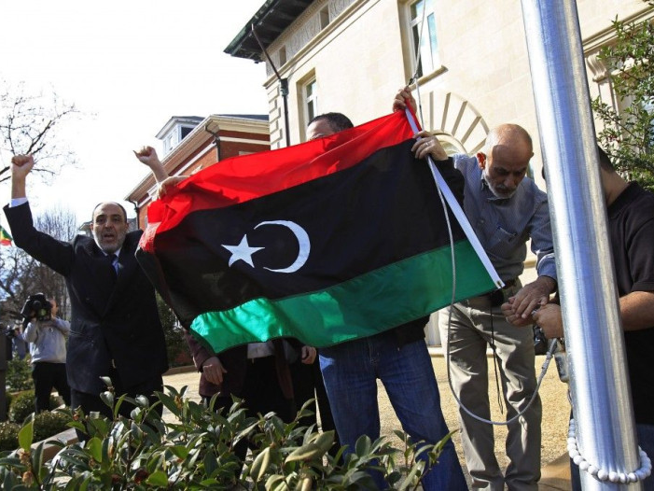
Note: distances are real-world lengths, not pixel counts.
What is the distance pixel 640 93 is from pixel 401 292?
352 cm

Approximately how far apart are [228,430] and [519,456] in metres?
2.15

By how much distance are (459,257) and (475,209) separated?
591 mm

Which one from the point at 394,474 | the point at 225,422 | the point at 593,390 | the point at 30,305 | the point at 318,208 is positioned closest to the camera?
the point at 593,390

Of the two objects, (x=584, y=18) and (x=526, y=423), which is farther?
(x=584, y=18)

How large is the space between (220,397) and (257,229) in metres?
1.13

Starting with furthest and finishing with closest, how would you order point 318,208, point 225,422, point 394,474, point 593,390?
1. point 318,208
2. point 225,422
3. point 394,474
4. point 593,390

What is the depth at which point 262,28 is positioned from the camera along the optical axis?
57.8 feet

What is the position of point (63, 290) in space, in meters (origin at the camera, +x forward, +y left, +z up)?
(46.57, 19.59, -3.37)

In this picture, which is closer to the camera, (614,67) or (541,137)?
(541,137)

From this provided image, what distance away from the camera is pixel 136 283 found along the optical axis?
163 inches

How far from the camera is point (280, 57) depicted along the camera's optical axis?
1807 centimetres

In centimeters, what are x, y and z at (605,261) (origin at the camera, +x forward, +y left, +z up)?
(128, -57, -3)

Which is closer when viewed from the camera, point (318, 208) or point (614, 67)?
point (318, 208)

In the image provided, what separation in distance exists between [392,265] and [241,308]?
795mm

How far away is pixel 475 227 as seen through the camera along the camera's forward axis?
3390 mm

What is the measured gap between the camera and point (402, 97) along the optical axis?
3122 mm

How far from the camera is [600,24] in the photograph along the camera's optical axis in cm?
879

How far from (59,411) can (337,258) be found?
1373 mm

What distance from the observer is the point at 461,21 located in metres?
11.4

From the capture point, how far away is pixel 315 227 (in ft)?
10.1

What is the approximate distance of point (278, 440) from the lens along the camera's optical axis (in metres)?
1.85

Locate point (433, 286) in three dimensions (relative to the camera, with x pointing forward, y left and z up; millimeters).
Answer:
(2912, -498, -190)
